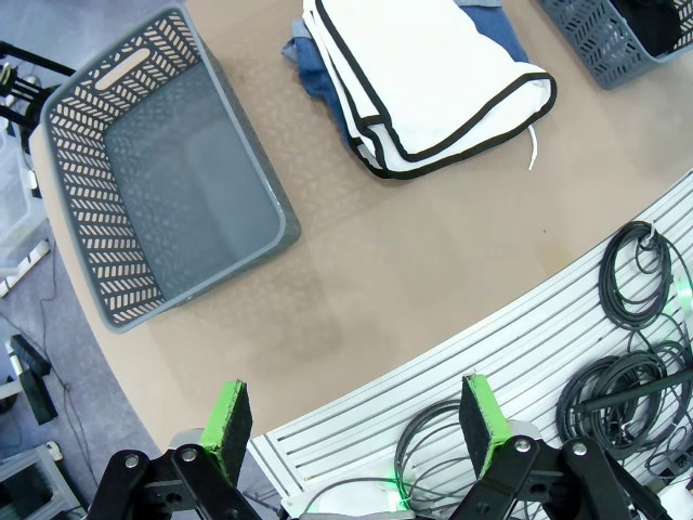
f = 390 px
What distance is pixel (102, 41) from the camera at? Roughly is fine. Write numbers in words. one hundred forty-one centimetres
Not the pixel distance, the real one: how far is pixel (665, 338) from pixel (422, 489)? Roughly is fine. Write numbers in words. fifty-three centimetres
From where this photo was taken, how far away is pixel (92, 230)? Roughly is fine. Write numbers in words. thirty-eight centimetres
Compared with pixel (528, 193), is pixel (665, 338) closer to the camera? Yes or no? no
Estimate the distance that separates pixel (554, 202) and pixel (528, 193). Roughly is fine. Write numbers in words. four centimetres
